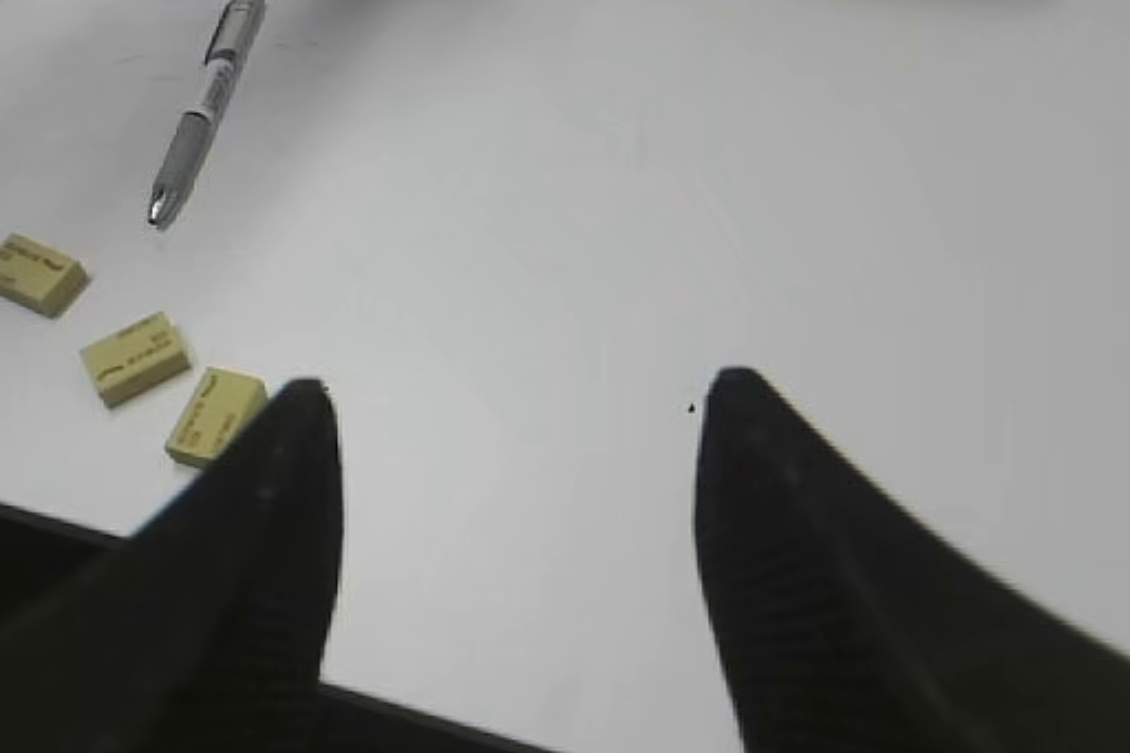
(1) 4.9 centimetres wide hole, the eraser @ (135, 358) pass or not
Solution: yes
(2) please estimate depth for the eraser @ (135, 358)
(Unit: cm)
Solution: 36.7
